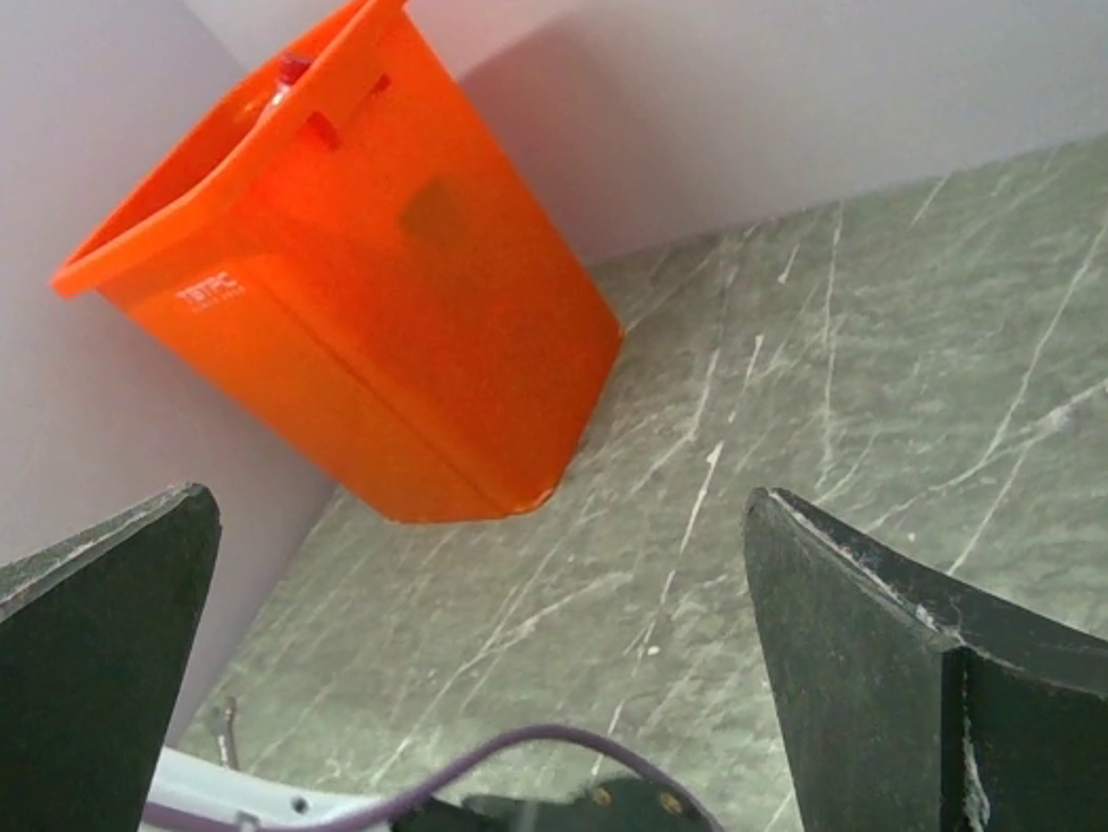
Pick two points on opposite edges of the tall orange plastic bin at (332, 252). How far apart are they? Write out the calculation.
Actual size ≈ 48.1 cm
Edge pixels: (211, 110), (571, 458)
Apparent size = √((571 - 211)² + (458 - 110)²) = 501 px
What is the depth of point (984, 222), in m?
0.685
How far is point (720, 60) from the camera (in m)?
0.776
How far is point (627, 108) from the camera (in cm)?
85.8
